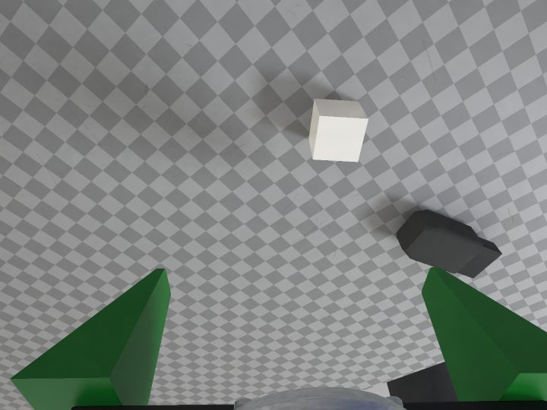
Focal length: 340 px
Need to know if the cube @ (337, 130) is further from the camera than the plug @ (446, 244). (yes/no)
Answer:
no
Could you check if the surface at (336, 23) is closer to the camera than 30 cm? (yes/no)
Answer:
yes
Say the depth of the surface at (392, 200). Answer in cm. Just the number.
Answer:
17.6
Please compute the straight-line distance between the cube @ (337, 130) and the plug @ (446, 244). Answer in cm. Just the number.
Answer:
8.6
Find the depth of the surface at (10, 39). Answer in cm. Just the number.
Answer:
12.9
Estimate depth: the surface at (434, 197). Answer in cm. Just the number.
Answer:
17.5
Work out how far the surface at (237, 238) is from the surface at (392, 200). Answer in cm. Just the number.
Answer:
8.6
